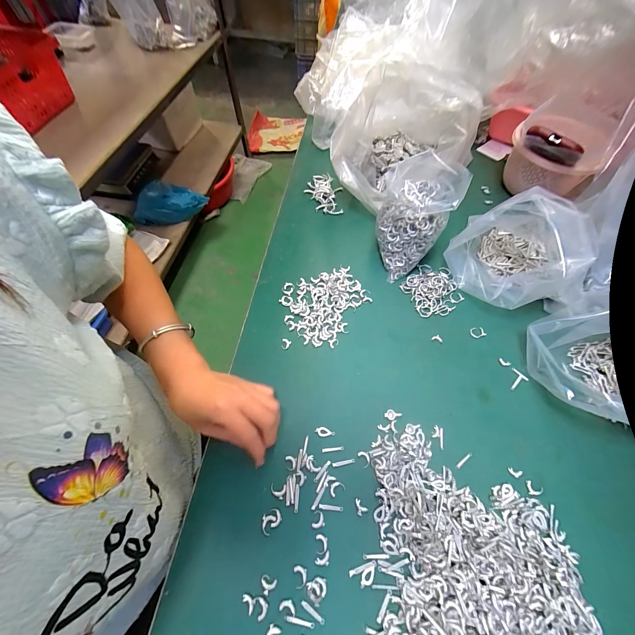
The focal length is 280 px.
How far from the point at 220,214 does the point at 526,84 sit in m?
1.304

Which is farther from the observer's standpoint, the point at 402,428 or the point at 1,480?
the point at 402,428

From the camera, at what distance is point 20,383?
0.467 feet

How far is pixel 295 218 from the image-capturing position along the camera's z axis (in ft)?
1.538

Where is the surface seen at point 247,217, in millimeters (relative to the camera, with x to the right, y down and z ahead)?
(-380, -539, 1490)

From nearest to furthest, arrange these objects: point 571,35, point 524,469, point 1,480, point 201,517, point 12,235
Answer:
1. point 1,480
2. point 12,235
3. point 201,517
4. point 524,469
5. point 571,35

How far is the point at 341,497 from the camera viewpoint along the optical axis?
27.6 centimetres

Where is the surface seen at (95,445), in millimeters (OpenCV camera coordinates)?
(-130, 75, 161)

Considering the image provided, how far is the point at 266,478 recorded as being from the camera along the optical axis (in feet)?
0.924

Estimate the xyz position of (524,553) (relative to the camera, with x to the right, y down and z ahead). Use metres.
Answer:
(0.193, 0.220, 0.257)

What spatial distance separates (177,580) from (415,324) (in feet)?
1.197

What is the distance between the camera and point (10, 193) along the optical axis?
173 millimetres

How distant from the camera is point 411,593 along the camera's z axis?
0.242 m

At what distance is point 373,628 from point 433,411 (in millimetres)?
198

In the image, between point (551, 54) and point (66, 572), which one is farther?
point (551, 54)

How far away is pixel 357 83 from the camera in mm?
495

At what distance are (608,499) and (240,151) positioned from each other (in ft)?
6.721

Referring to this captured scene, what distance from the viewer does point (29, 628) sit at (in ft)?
0.440

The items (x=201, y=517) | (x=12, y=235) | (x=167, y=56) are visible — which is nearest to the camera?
(x=12, y=235)

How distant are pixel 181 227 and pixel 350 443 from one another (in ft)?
3.789

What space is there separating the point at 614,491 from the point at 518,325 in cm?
19.6

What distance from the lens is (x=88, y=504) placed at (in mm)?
157

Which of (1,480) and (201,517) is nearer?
(1,480)
